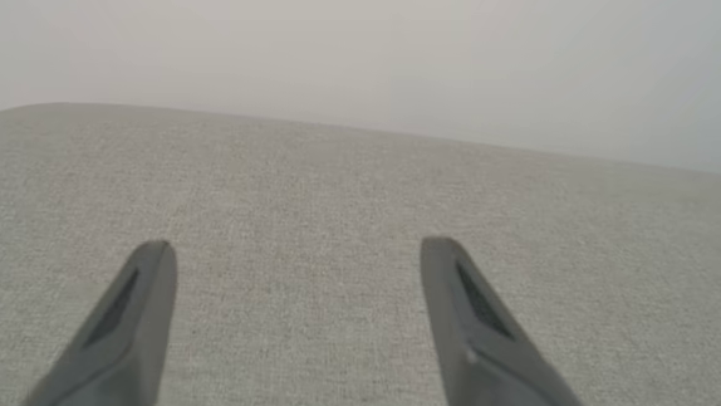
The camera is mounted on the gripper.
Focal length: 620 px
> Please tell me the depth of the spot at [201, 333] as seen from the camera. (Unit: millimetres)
Estimated at 277 millimetres.
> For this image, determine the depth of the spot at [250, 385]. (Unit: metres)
Estimated at 0.260 metres.
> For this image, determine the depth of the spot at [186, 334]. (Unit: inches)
It's 10.8 inches away.
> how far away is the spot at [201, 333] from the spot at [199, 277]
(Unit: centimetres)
approx 3.5 centimetres
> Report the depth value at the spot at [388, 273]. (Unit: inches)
The camera is 12.5 inches from the spot at [388, 273].
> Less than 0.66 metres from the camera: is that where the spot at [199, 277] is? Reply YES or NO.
YES
